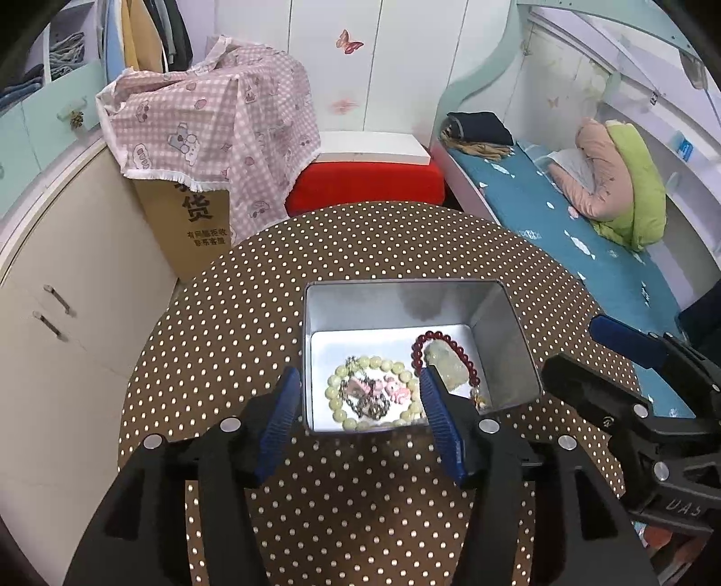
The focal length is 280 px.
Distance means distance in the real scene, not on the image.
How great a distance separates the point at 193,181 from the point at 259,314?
60.9cm

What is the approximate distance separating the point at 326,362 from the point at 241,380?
0.07 metres

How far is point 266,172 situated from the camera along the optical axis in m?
0.67

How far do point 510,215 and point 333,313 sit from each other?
939mm

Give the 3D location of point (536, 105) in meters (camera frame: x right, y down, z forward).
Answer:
(1.043, -1.182, 1.109)

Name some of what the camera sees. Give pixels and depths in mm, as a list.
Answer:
- round table [360, 518]: 154 mm
- open silver metal tin [509, 342]: 184 mm

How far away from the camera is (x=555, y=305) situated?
279 mm

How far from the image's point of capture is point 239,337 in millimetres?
228

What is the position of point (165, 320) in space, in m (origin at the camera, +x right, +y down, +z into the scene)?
(-0.196, 0.017, 0.228)

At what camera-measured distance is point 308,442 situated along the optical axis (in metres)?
0.18

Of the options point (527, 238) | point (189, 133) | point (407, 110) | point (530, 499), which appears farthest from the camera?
point (407, 110)

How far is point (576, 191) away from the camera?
100.3cm

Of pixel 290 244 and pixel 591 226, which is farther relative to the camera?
pixel 591 226

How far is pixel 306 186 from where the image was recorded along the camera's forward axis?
113.5cm

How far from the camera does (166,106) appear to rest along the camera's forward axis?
0.45 meters

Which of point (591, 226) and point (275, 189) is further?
point (591, 226)

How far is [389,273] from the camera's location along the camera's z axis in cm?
28.4

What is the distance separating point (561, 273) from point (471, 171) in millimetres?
954
